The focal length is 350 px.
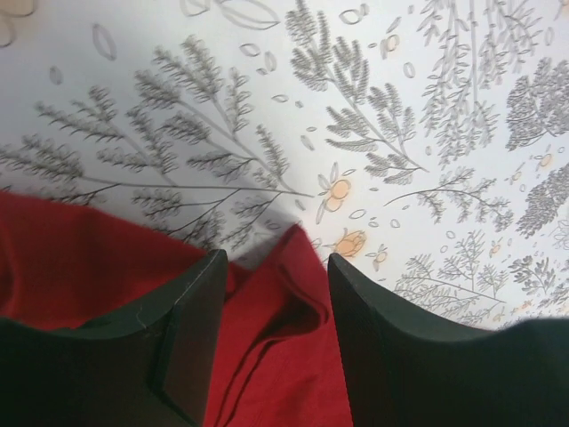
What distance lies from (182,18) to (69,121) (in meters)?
0.049

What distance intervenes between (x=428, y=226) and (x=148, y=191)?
16.6 cm

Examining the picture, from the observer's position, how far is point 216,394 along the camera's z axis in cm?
19.3

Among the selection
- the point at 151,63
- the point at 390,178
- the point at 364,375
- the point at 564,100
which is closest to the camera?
the point at 364,375

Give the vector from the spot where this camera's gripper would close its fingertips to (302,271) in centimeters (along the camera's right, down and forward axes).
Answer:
(1.3, 0.7, 1.0)

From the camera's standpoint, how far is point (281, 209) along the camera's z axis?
0.163 metres

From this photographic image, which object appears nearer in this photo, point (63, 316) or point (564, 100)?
point (63, 316)

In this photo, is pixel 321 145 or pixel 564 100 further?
pixel 564 100

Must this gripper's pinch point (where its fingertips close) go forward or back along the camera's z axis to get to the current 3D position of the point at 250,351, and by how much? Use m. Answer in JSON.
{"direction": "forward", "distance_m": 0.031}

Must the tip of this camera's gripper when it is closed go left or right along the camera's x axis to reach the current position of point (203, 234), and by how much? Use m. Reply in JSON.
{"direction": "left", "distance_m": 0.031}

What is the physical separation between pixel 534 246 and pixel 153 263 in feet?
1.000

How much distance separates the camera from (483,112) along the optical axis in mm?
186

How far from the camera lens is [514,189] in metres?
0.235

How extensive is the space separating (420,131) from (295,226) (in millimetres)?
79

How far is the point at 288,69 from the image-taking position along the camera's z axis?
13.2 cm

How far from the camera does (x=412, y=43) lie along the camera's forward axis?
0.483 ft

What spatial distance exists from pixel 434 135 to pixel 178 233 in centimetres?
13.6

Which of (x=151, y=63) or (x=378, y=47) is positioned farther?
(x=378, y=47)

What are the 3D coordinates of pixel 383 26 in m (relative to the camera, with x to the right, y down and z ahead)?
(0.043, -0.076, 0.138)

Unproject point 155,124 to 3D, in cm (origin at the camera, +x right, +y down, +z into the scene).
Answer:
(-4.3, -3.3, 12.2)

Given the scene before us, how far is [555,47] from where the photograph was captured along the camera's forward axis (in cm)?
18.3

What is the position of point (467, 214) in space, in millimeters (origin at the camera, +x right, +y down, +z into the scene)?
(124, -1, 227)

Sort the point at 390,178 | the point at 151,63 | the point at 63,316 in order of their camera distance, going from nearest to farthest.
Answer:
the point at 151,63 < the point at 63,316 < the point at 390,178

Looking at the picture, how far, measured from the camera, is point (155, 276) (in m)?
0.143

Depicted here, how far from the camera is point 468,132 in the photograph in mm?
188

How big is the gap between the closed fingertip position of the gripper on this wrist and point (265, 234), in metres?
0.020

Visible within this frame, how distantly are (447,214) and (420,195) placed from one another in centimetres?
3.5
